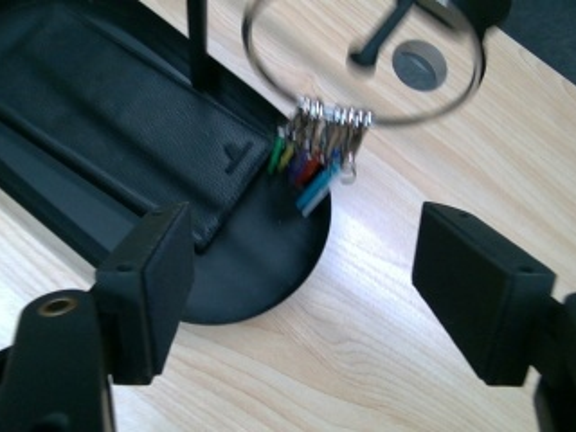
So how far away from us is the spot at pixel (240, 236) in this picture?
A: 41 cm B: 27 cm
B

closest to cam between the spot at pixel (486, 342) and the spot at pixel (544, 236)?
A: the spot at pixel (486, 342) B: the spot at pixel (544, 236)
A

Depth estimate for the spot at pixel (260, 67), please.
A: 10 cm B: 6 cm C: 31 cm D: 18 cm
C

